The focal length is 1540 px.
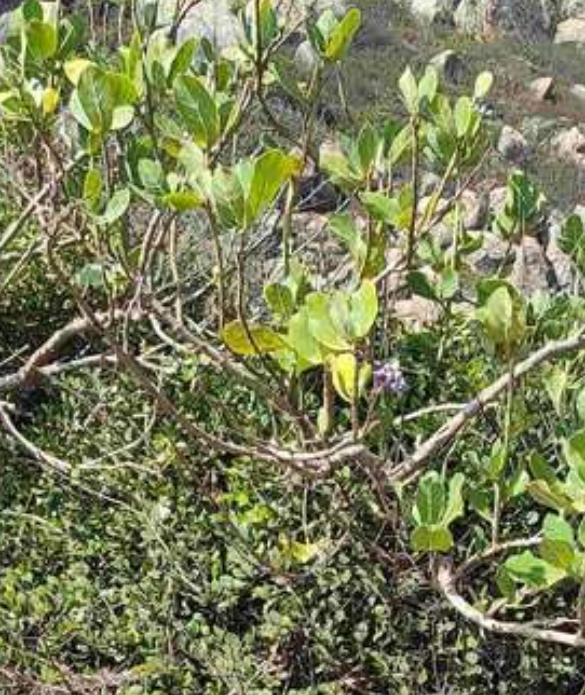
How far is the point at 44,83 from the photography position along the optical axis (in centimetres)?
311

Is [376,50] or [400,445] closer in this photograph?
[400,445]

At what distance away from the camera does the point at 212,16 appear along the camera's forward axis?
70.7 ft

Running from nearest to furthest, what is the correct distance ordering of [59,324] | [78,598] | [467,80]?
1. [78,598]
2. [59,324]
3. [467,80]

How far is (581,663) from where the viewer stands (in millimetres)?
3019

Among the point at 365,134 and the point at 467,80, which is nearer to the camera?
the point at 365,134

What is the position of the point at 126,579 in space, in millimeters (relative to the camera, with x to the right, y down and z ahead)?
(-363, 507, 3345)

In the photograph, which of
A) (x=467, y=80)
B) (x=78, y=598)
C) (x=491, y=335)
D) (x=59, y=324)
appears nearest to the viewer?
(x=491, y=335)

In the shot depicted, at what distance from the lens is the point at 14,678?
337cm

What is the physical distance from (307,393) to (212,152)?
76 cm

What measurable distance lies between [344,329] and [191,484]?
90 cm

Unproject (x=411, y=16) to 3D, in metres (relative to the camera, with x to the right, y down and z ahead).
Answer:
(2.64, -7.35, 34.90)

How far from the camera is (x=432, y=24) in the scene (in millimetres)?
34834

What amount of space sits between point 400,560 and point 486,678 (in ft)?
0.97

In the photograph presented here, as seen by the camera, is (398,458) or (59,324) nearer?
(398,458)

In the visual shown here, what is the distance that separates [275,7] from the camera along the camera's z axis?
139 inches

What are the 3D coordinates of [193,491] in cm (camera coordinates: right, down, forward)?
(-22, 32, 338)

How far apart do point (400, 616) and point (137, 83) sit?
1169 millimetres

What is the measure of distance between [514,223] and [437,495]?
1014mm

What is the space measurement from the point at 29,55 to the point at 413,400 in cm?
113

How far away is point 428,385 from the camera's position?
11.4ft

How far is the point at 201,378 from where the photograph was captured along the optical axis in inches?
141

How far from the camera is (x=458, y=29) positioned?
35661mm
